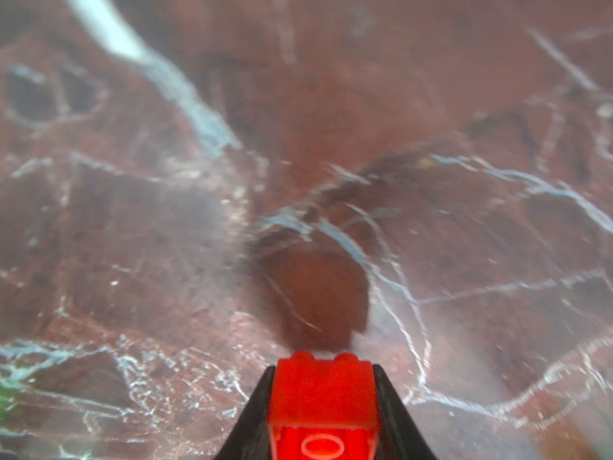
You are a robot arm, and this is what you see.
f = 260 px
Estimate depth: pixel [105, 133]. Round it.
It's roughly 7cm from the lens.
Camera distance of pixel [60, 390]? Round it.
12cm from the camera.
How far does the camera sit from pixel [500, 64]? Round it.
Depth: 6cm.
Please estimate how far pixel [500, 64] lies from pixel [43, 427]. Round it.
24cm
Estimate how far pixel [60, 390] lies from pixel [105, 133] in the physical scene. Round it.
Estimated: 12cm.
Using depth, how far is pixel [274, 199] from pixel [496, 216]? Round it.
roughly 7cm
How much greater is the camera distance to pixel [43, 427] than to pixel [496, 216]? Round it.
Roughly 6cm.
